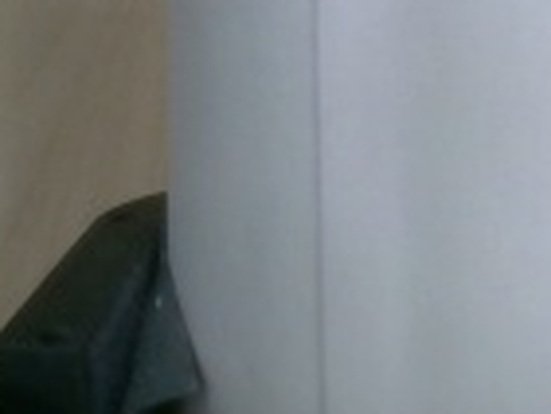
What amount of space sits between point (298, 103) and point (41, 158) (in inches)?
3.69

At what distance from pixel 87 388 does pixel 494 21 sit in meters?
0.037

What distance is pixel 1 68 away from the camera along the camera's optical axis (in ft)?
0.484

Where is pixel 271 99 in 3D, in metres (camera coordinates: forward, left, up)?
(0.061, 0.000, 0.008)

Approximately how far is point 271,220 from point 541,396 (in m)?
0.022

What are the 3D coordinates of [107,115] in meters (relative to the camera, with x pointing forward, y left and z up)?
(0.149, 0.028, 0.016)

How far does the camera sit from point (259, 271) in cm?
6.2

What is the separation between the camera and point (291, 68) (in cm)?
6.0

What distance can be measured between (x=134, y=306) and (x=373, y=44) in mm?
27

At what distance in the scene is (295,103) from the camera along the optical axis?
60mm

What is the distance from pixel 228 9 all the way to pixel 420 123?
1.7cm

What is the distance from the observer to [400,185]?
58 millimetres

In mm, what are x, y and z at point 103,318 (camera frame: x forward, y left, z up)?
(63, 12, -8)

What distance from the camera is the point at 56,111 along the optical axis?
5.80 inches

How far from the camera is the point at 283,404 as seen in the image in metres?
0.060

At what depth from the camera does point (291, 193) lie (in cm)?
6.0

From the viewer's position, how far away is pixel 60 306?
6.5cm

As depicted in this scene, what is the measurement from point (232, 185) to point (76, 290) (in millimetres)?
15
